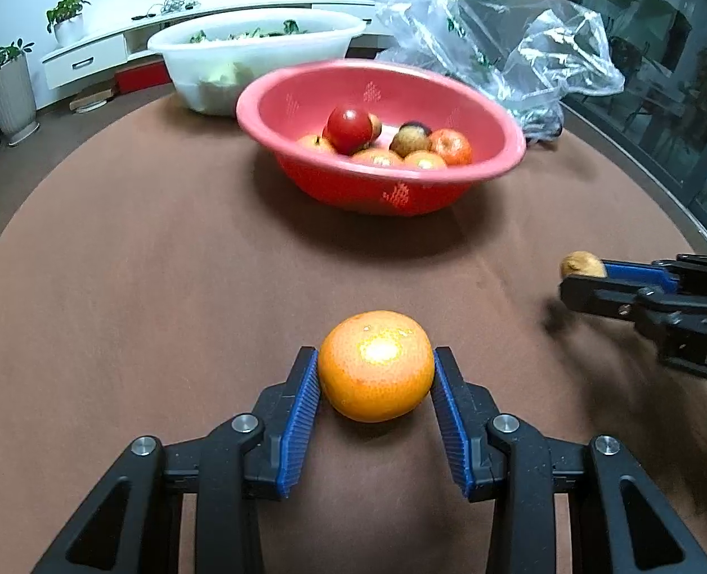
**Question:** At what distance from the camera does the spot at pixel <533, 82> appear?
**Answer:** ~244 millimetres.

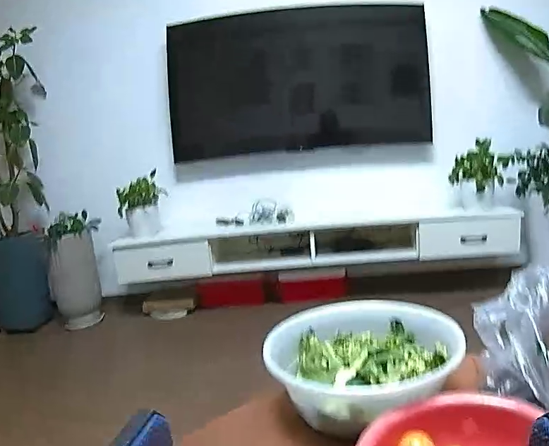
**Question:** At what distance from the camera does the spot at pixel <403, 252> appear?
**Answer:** ~2007 millimetres.

